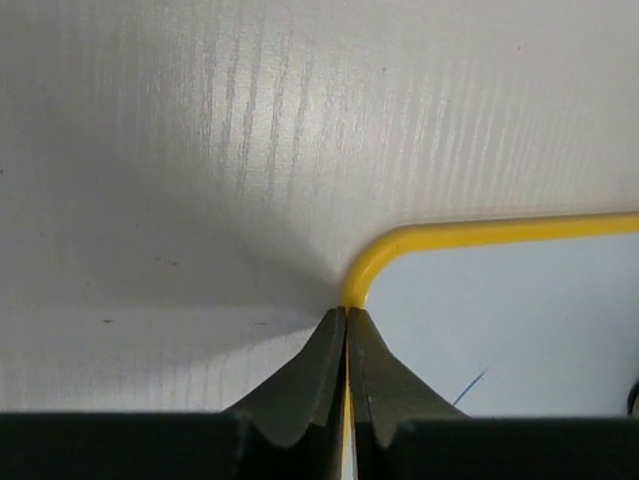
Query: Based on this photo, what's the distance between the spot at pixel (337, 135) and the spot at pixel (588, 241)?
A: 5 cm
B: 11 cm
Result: B
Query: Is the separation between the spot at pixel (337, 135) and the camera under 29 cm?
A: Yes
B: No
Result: A
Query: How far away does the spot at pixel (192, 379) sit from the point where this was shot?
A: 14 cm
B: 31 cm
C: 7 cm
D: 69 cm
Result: A
